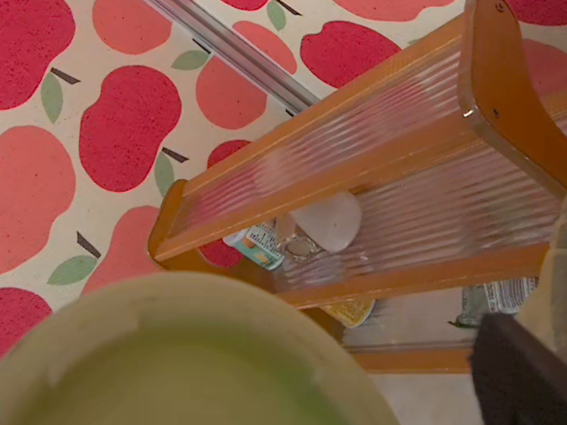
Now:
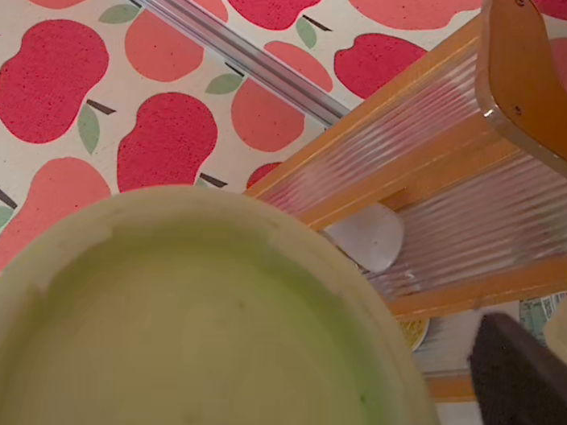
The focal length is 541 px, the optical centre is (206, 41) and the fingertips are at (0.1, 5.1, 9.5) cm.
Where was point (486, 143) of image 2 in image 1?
[461, 142]
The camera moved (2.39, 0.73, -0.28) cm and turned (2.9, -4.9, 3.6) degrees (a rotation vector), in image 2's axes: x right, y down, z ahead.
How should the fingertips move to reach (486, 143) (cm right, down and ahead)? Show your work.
In image 1: (461, 142)
Lens distortion: small
With the camera's turn undone = (461, 142) rotated by (-2.9, 4.9, -3.6) degrees = (530, 157)
Shift in x = 530 - 486 = 44 px
Pixels from centre = 530 - 206 = 324 px
Depth = (focal length * move right - pixels from centre * move ahead) / shift = (541 * 2.39 - 324 * (-0.28)) / 44 = (1292.99 - (-90.72)) / 44 = 1383.71 / 44 = 31.4 cm
Right of the camera ≈ 16.3 cm
Down from the camera ≈ 5.5 cm
Offset = (right, down, depth) - fingertips = (16.3, 5.5, 31.4) - (0.1, 5.1, 9.5) = (16.2, 0.4, 21.9) cm
Would the fingertips close on that exact spot? no
